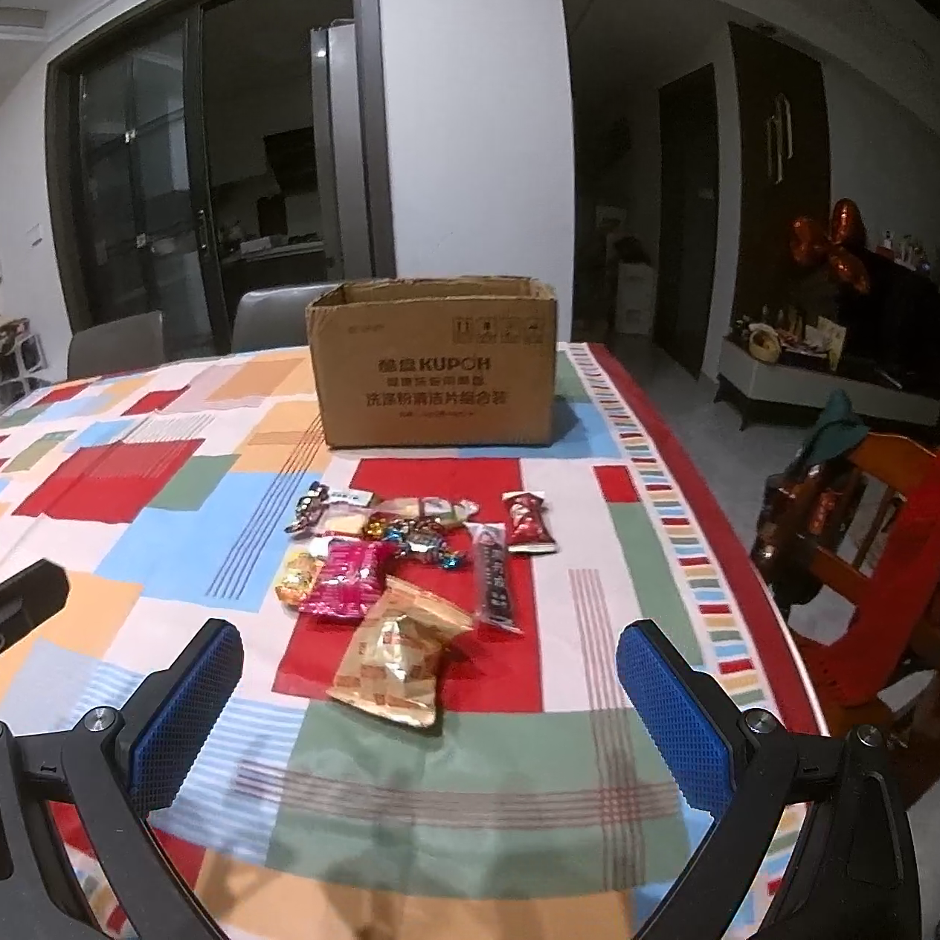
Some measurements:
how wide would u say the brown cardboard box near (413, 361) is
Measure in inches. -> Approx. 8.9 in
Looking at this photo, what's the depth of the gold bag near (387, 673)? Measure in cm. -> Approx. 21.8 cm
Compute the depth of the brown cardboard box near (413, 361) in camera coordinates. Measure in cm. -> Approx. 41.0 cm
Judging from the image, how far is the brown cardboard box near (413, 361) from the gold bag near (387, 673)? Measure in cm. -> Approx. 28.3 cm
